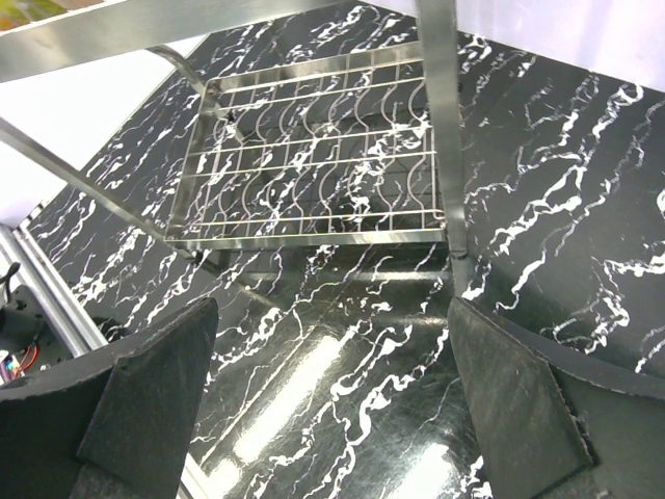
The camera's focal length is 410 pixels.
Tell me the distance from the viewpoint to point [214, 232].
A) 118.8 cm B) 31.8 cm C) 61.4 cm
C
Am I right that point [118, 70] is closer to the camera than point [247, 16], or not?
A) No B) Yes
A
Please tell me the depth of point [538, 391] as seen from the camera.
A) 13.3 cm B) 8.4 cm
B
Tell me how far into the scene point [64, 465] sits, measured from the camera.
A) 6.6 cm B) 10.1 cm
A
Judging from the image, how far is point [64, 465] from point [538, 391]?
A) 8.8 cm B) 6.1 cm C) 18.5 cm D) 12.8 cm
A
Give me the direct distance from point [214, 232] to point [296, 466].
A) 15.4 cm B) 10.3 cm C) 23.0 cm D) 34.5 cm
D
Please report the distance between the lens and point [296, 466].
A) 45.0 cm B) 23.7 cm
A
